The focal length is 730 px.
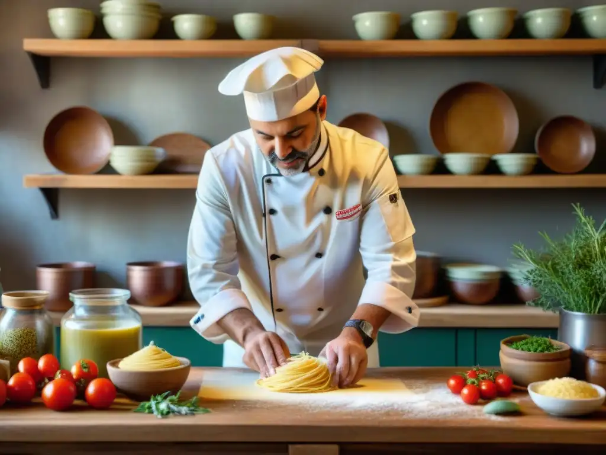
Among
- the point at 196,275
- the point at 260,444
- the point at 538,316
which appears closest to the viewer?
the point at 260,444

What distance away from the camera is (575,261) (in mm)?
1914

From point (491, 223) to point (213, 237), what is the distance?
6.64 ft

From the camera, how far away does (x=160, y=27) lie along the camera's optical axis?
376 centimetres

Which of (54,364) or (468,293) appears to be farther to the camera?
(468,293)

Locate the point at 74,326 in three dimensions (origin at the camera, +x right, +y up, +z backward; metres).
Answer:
(-0.59, -0.25, -1.87)

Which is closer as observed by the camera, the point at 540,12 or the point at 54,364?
the point at 54,364

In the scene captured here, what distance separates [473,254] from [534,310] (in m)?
0.50

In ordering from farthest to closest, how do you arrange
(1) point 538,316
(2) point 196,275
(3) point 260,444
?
(1) point 538,316
(2) point 196,275
(3) point 260,444

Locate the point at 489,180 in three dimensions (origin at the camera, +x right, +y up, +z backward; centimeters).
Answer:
(89, 22, -347)

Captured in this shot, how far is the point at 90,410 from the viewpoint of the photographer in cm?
169

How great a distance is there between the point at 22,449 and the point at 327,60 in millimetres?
2648

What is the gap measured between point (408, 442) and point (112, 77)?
281 centimetres

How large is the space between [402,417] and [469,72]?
2.56 m

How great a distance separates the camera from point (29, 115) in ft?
12.5

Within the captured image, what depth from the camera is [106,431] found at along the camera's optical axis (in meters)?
1.58

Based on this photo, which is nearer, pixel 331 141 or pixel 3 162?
pixel 331 141

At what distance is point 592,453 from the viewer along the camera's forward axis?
1.61m

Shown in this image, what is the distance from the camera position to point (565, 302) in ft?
6.44

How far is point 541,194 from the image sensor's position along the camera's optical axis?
384cm

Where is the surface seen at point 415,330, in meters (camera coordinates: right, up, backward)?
(0.52, -0.48, -3.40)

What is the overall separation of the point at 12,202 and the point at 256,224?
2.05 meters

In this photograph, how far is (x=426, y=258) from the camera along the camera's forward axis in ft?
11.6
